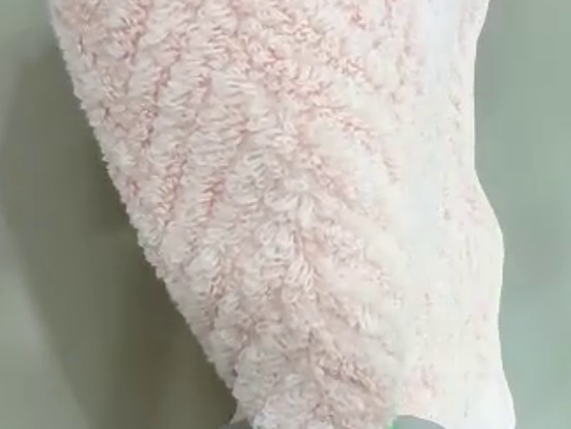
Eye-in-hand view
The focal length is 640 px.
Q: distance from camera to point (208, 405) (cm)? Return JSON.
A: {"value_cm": 23.7}
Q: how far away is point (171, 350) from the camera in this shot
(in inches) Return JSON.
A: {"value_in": 8.8}
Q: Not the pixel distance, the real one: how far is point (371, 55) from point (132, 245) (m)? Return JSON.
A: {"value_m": 0.135}
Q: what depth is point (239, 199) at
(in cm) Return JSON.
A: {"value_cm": 9.9}
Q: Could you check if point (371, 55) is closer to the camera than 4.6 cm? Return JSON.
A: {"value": false}
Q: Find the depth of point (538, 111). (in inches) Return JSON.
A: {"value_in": 14.7}
